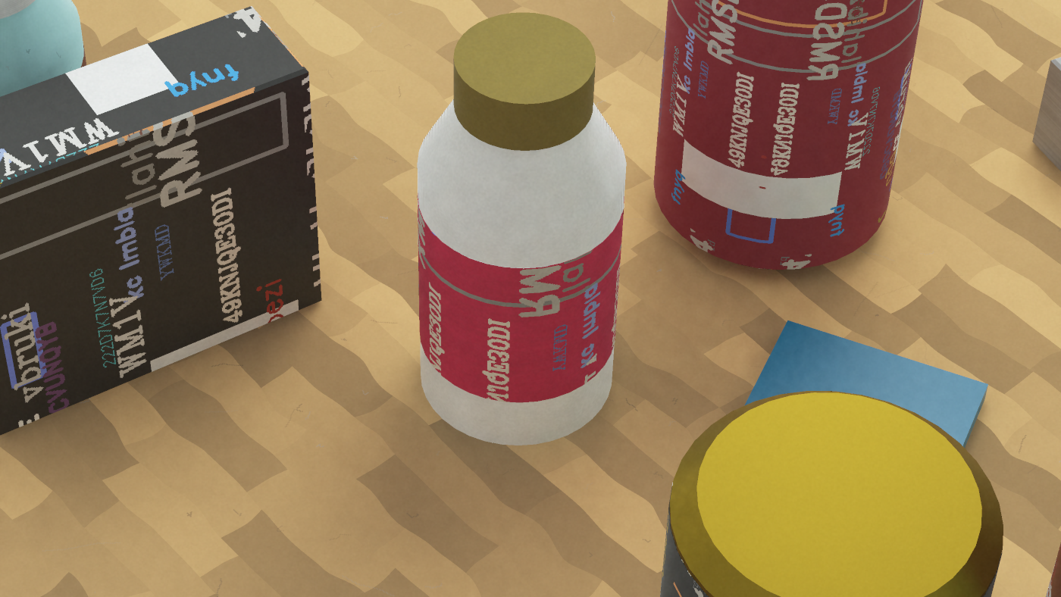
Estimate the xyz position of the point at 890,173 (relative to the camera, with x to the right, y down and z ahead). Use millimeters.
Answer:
(89, -31, 604)

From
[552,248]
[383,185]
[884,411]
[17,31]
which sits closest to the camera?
[884,411]

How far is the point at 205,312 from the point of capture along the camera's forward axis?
580mm

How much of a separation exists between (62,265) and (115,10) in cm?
15.3

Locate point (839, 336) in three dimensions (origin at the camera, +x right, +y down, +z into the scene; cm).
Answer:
(7.4, 0.9, 58.9)

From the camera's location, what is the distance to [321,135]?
644 mm

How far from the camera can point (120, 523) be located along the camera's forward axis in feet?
1.808

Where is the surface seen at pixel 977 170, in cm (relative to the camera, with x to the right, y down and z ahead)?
(11.7, -3.4, 64.0)

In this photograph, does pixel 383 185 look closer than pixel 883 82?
No

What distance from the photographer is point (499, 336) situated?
0.544 metres

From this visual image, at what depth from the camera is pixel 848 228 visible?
0.601m

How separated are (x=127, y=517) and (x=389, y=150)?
0.446 ft

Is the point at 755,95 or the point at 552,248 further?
the point at 755,95

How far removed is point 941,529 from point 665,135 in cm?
23.5

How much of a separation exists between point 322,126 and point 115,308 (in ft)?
0.345

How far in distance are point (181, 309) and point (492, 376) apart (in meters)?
0.078

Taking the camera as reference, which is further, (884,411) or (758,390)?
(758,390)

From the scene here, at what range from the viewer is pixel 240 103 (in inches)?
21.35

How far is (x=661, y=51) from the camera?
67.1 cm

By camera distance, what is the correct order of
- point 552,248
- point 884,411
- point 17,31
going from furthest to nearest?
point 17,31
point 552,248
point 884,411

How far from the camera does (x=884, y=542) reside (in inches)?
14.96

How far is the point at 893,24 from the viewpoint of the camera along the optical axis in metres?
0.558

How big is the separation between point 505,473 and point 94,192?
4.47 inches
